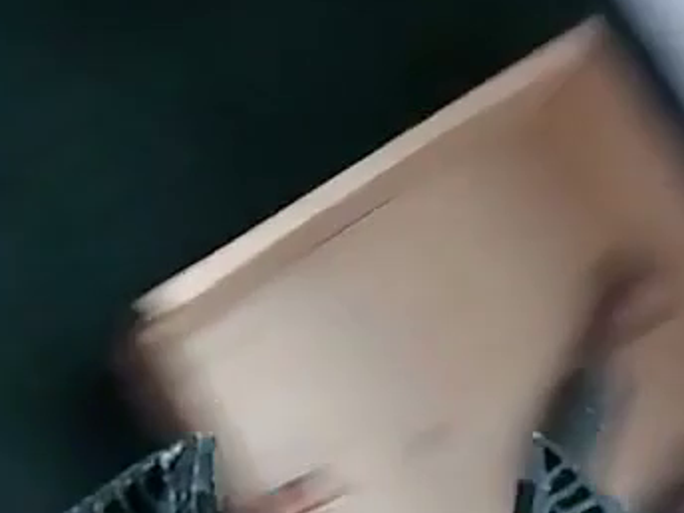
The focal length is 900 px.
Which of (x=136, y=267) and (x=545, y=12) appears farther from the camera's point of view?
(x=545, y=12)

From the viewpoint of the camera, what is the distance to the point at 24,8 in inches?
10.54

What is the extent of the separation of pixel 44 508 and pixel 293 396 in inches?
2.90

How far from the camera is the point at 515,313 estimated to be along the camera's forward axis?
29.3 cm

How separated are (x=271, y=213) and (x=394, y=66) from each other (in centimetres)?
7.7

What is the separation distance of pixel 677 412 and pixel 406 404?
96 mm

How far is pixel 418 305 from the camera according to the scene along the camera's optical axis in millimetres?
280

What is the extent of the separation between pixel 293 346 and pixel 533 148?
120 mm

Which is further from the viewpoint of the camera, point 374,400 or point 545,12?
point 545,12

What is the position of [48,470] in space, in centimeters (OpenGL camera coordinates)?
(-7.5, -5.4, -22.2)

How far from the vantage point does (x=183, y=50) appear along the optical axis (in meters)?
0.286

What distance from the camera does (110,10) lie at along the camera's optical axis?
280 millimetres

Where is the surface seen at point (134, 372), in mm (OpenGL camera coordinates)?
(-55, -31, -235)

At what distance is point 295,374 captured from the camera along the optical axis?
0.255m

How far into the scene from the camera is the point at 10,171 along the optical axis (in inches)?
9.75

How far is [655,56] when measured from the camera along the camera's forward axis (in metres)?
0.366

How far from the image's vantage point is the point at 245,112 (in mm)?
288

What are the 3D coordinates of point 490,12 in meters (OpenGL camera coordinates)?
(0.054, 0.089, -0.346)

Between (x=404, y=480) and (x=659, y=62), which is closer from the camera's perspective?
(x=404, y=480)

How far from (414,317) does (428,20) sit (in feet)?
0.382

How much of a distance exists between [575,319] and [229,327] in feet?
0.387
